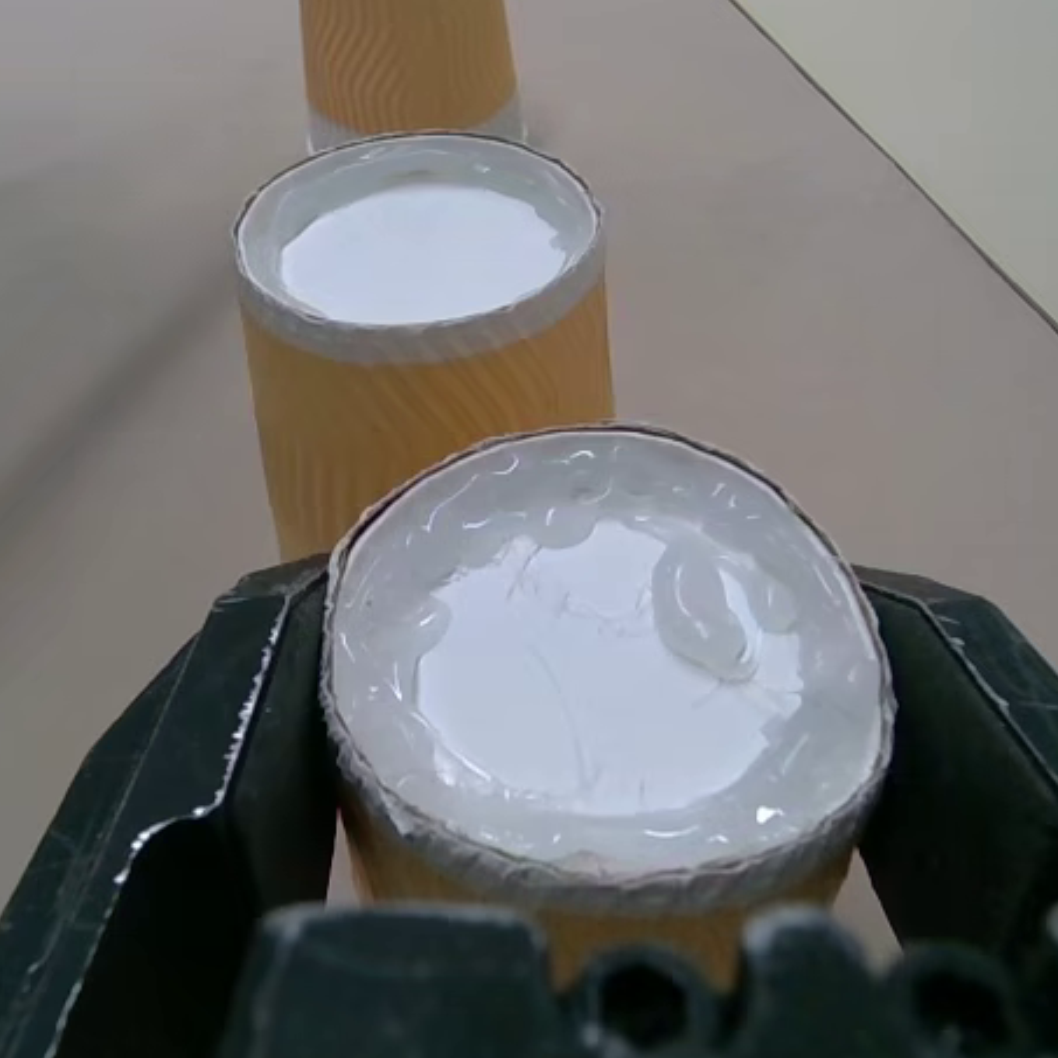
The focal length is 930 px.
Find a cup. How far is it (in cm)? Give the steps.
Location: (608, 701)
Edges: (323, 700), (892, 708)
Size in the image = √((892 - 323)² + (708 - 700)²) = 569 px
Physical size ≈ 4.6 cm
Distance = focal length × physical size / size in the image = 930 × 4.6 / 569 = 7.5 cm
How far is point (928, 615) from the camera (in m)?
0.079
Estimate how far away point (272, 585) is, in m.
0.087
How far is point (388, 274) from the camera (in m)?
0.124
